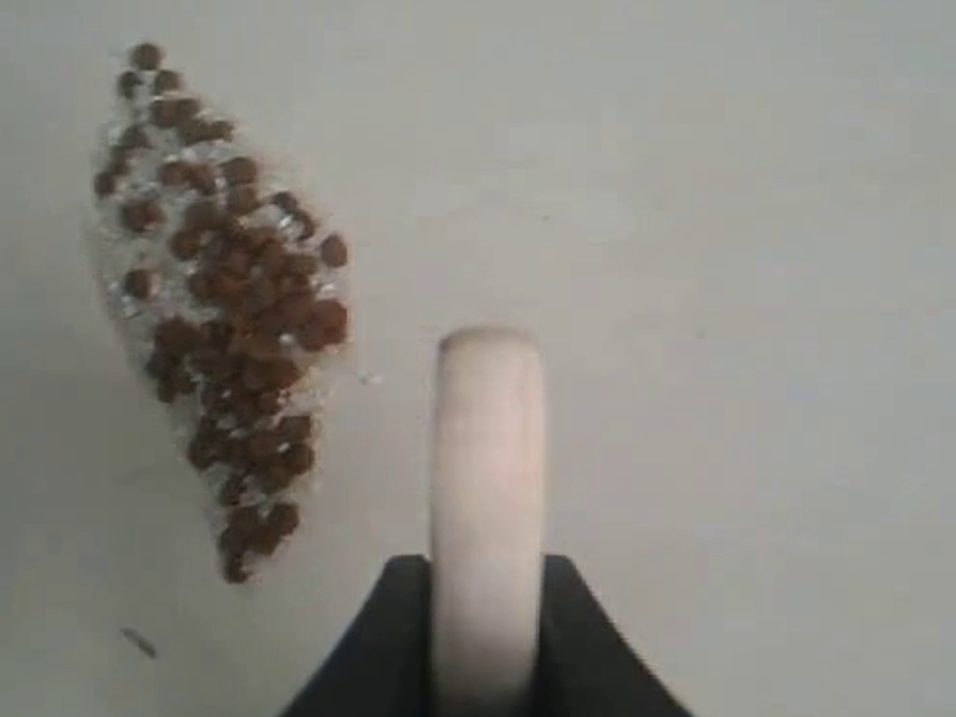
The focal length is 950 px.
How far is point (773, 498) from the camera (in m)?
0.195
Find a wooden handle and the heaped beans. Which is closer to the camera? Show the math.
Wooden handle: at (490, 457), depth ≈ 8.8 cm
Heaped beans: at (238, 303), depth ≈ 24.4 cm
Comparison: 8.8 < 24.4
Closer: wooden handle
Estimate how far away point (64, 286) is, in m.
0.283
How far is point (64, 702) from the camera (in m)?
0.283
